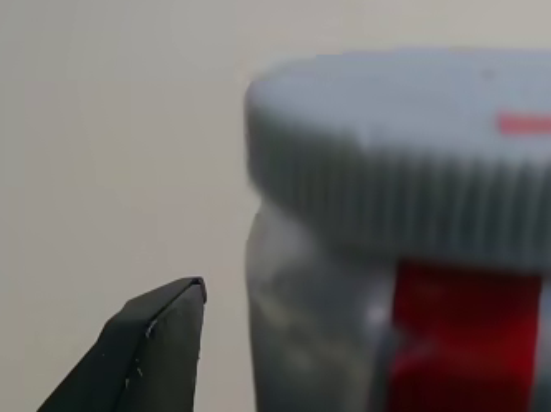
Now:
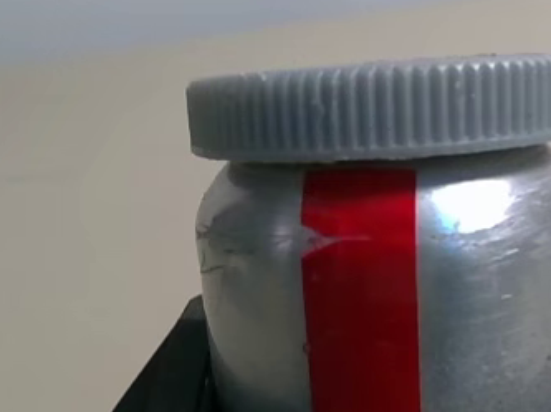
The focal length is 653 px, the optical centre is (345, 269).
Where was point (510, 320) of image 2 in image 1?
moved
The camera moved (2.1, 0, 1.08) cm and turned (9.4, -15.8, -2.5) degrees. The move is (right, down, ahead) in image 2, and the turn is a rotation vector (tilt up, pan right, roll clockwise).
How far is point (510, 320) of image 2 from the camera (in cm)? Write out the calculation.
In image 1: it moved, so can't triangulate
Estimated depth ≈ 7.7 cm
